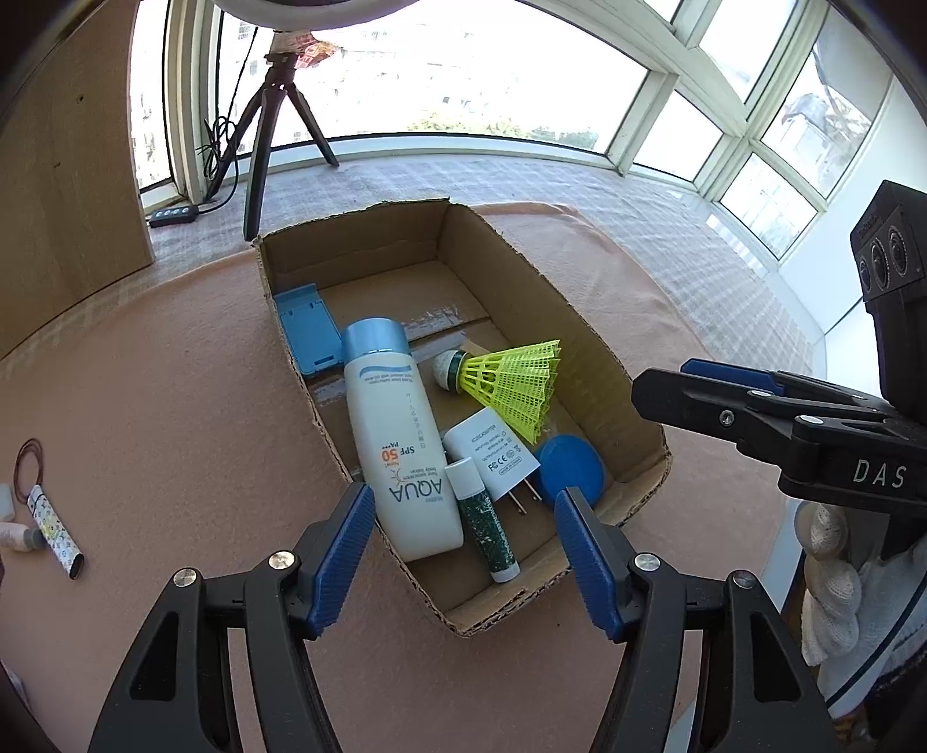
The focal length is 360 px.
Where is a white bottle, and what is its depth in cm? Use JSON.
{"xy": [397, 440], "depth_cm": 18.0}
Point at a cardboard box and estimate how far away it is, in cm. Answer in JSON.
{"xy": [426, 265], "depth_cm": 30.2}
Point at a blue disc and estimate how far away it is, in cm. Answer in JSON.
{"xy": [568, 459], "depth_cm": 21.2}
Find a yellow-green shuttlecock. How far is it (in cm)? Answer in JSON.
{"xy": [513, 383], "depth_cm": 20.7}
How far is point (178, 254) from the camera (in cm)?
25.1
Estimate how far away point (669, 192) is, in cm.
83.0
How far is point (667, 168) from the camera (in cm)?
90.7
